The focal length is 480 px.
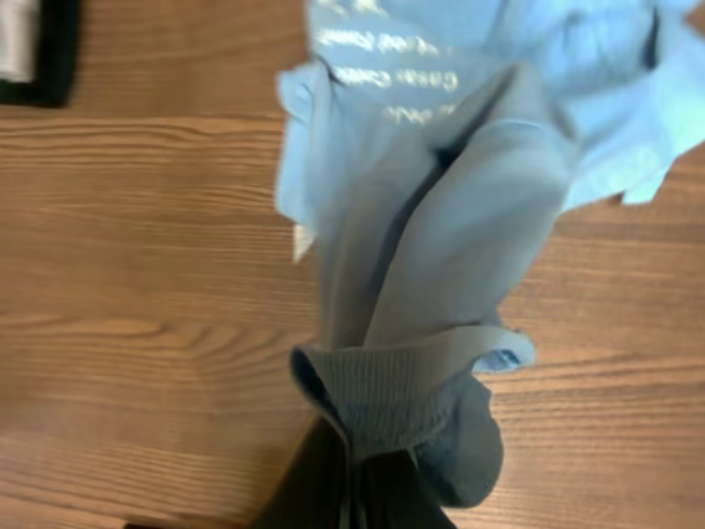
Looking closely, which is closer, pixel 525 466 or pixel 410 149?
pixel 410 149

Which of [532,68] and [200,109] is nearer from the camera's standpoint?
[532,68]

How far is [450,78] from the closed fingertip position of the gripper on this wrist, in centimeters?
27.0

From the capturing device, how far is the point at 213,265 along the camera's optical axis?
0.374 m

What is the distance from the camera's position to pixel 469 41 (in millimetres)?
304

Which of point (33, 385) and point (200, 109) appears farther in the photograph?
point (33, 385)

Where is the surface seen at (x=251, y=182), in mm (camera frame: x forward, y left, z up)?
(354, 74, 60)

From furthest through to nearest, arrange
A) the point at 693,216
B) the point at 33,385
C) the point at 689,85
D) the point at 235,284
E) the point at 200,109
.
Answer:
the point at 33,385 → the point at 235,284 → the point at 200,109 → the point at 693,216 → the point at 689,85

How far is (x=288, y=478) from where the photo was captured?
6.6 cm

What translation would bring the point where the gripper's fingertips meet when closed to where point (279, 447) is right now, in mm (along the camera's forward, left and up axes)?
(306, 61, -120)

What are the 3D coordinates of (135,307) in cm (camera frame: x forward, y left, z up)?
(39.5, 17.9, -3.6)

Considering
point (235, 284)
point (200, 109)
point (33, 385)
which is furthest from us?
point (33, 385)

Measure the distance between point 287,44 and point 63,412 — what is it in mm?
375

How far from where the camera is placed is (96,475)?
0.444 m

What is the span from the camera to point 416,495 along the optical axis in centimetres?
6.2

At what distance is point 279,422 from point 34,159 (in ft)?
0.953

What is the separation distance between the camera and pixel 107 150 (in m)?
0.368

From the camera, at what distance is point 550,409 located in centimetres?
35.2

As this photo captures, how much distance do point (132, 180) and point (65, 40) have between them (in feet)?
0.343

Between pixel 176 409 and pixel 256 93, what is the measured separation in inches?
10.61

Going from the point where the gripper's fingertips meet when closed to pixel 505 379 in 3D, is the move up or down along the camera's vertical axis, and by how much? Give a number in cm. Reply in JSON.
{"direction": "down", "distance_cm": 5.2}

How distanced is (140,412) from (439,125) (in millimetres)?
346

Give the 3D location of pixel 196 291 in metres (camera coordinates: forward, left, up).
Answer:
(0.382, 0.125, -0.022)

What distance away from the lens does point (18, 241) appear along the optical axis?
40.0cm

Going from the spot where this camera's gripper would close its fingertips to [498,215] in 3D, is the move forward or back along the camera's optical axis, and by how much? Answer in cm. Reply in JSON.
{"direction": "forward", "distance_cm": 19.7}

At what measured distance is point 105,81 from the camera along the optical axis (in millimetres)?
356

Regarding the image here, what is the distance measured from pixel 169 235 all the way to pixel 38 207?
11.7 centimetres
